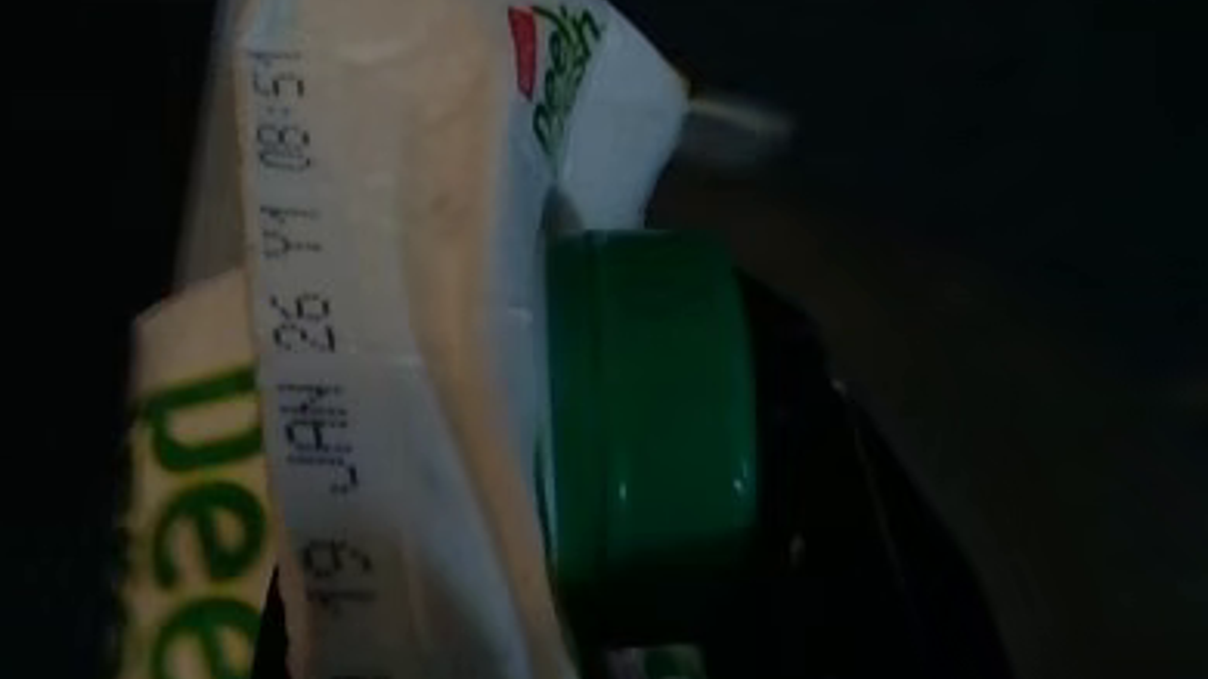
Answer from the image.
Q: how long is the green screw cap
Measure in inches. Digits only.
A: 1.0
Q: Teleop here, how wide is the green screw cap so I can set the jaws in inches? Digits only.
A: 0.5
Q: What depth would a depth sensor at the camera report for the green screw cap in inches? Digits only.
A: 2.9
